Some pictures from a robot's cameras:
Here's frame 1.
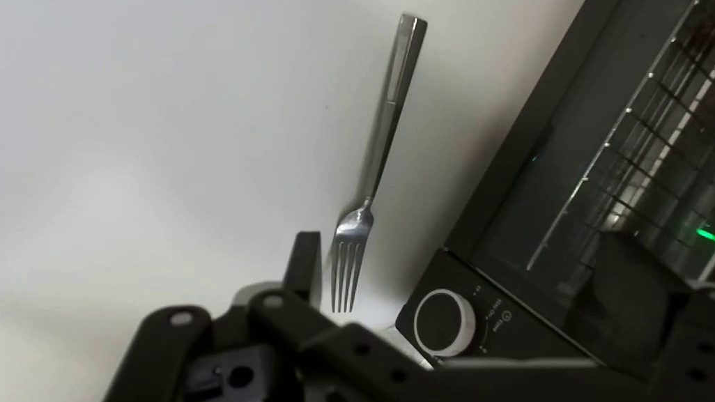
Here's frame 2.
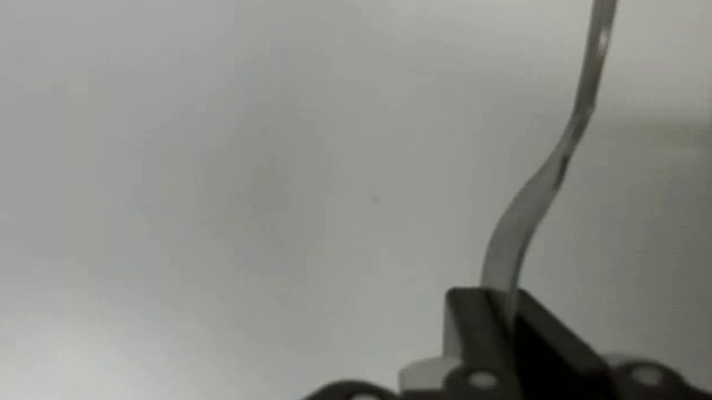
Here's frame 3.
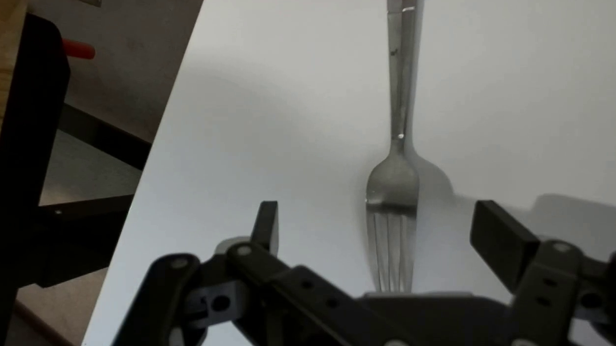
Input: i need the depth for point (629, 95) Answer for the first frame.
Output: around 12.6 inches
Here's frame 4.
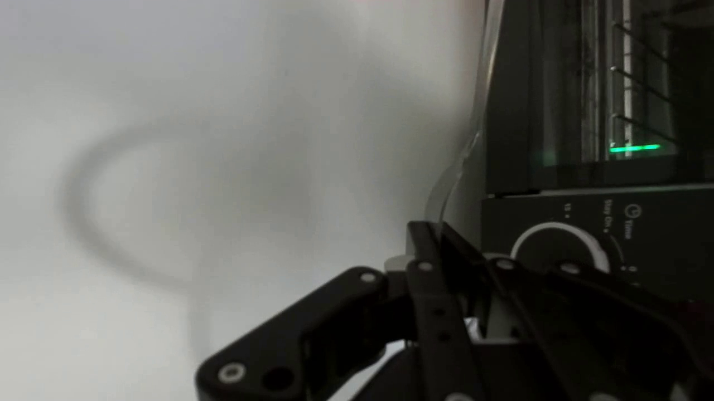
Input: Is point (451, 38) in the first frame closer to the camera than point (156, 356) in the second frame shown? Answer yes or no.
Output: no
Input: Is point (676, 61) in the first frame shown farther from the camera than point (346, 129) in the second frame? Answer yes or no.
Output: yes
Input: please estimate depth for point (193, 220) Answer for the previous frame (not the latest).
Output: around 9.1 inches
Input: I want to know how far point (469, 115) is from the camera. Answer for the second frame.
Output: around 9.0 inches
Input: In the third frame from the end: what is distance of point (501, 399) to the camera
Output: around 4.8 inches
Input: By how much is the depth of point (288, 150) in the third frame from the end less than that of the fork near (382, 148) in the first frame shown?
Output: 5.2 inches
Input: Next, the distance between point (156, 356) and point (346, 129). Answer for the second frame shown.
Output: around 3.0 inches
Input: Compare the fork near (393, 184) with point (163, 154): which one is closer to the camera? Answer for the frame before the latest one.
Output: the fork near (393, 184)
